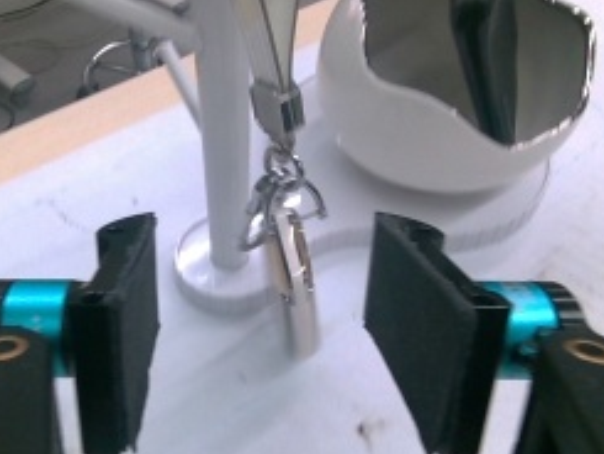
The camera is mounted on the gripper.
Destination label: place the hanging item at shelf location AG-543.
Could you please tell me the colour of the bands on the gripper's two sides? The bands are a shiny turquoise blue.
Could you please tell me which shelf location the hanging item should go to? Shelf location AG-543.
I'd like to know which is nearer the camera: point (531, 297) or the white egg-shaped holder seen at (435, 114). Looks like point (531, 297).
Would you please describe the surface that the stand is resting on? It is resting on a pale, whitish tabletop with a light wood-coloured edge.
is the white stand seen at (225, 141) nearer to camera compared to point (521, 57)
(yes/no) Yes
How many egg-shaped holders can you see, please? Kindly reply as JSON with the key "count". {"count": 1}
